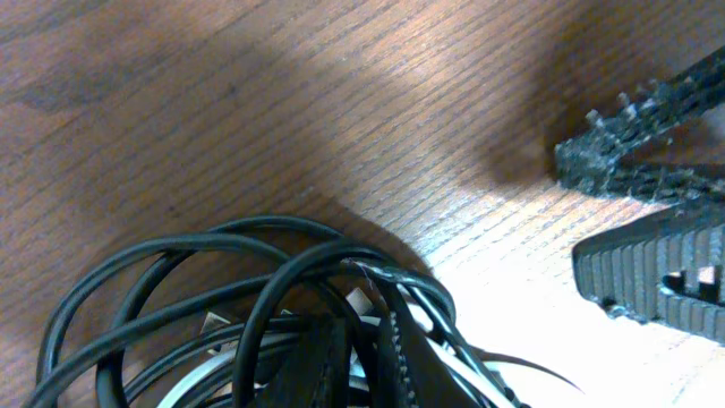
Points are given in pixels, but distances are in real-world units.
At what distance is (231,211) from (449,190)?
66 mm

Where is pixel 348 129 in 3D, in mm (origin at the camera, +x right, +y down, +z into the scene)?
(-5, -22, 109)

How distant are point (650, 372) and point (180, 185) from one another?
0.17m

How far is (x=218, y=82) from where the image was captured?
0.342 feet

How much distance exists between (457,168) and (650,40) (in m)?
0.08

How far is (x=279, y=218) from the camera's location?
106mm

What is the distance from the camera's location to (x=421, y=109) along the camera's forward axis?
0.365ft

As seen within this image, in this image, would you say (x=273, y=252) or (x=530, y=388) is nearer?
(x=273, y=252)

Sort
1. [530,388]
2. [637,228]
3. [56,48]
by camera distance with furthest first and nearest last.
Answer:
[530,388]
[56,48]
[637,228]

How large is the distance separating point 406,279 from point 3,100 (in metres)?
0.12

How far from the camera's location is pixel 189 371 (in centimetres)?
10.5

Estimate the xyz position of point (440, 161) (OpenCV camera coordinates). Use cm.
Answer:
(2.3, -1.3, 11.3)

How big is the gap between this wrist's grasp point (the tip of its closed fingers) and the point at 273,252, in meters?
0.03

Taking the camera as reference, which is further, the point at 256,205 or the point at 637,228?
the point at 256,205

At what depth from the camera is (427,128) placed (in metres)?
0.11

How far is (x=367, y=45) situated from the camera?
0.354 ft

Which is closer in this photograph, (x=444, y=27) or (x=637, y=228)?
(x=637, y=228)

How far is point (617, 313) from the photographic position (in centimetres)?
7.4

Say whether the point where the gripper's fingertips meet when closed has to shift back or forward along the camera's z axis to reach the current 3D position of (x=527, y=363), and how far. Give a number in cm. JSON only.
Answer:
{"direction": "forward", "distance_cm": 2.7}

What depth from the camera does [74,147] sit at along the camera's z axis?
0.10 meters

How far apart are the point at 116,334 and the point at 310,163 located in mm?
69

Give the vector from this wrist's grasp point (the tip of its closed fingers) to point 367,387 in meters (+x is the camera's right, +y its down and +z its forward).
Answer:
(0.002, 0.016, 0.005)

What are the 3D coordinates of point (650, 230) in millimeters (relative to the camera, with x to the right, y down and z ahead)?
(53, 5, 67)

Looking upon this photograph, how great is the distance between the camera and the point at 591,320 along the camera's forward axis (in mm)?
123

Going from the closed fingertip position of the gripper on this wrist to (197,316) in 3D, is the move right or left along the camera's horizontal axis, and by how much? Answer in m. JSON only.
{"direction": "left", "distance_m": 0.048}

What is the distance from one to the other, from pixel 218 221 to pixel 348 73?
0.190 feet

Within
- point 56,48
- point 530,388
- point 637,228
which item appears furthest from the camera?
point 530,388
